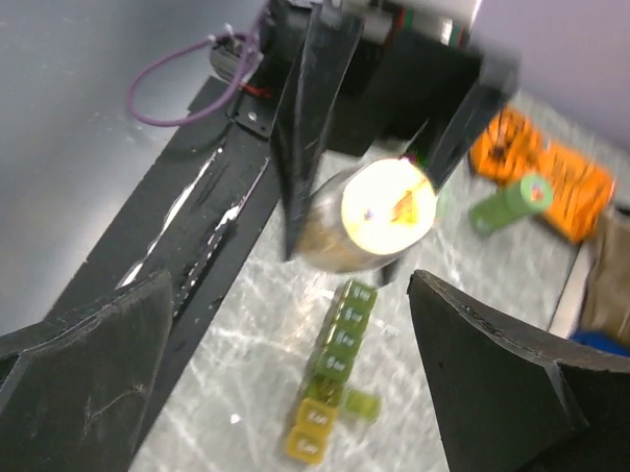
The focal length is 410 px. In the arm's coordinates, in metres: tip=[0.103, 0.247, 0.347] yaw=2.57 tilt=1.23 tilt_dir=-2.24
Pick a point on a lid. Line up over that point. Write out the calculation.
Lid: pixel (388, 203)
Where the gripper would land: (220, 345)
Gap right in the picture ~ 0.040 m
Gap up in the picture ~ 0.034 m
Picture right, in the arm's axes = (cos(yaw), sin(yaw)) = (cos(2.57), sin(2.57)) = (-0.841, 0.541)
Picture up, in the arm's axes = (-sin(yaw), cos(yaw)) = (-0.541, -0.841)
Move = gap right * picture right + gap up * picture up = 0.040 * (-0.841, 0.541) + 0.034 * (-0.541, -0.841) = (-0.052, -0.007) m
New position = tip + move = (0.103, 0.247) + (-0.052, -0.007) = (0.051, 0.240) m
Distance to move = sqrt((-0.052)**2 + (-0.007)**2) = 0.052 m
Already lined up (within 0.02 m)? 0.052 >= 0.02, so no
